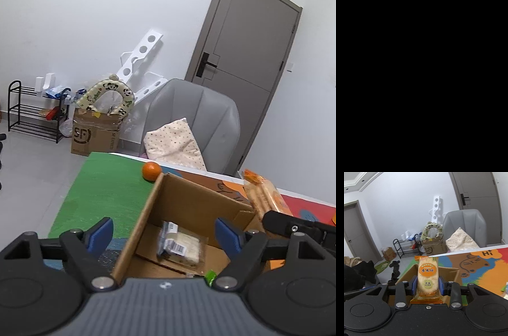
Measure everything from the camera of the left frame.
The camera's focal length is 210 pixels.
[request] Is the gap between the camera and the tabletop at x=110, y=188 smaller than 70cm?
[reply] yes
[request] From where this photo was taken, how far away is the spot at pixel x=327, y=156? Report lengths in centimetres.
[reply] 107.9
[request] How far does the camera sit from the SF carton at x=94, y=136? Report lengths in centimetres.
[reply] 166.6
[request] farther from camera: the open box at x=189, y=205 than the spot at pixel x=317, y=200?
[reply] no
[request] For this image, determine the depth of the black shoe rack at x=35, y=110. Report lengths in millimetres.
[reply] 1798
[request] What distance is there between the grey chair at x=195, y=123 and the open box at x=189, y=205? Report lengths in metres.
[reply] 0.844
